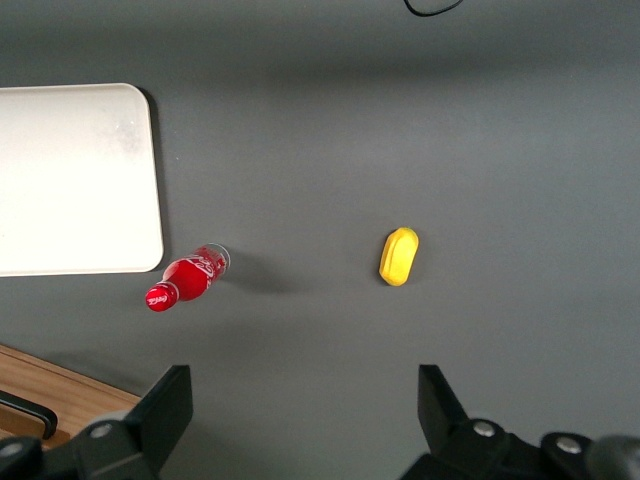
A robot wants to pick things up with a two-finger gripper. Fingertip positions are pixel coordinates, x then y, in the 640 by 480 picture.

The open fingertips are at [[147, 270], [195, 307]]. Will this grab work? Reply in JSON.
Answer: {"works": true}

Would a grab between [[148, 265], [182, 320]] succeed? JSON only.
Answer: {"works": true}

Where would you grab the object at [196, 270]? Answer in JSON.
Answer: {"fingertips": [[159, 269], [188, 305]]}

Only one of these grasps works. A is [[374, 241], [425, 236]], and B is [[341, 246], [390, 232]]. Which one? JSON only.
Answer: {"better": "A", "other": "finger_hits_object"}

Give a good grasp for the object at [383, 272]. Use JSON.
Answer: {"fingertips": [[372, 262], [421, 249]]}

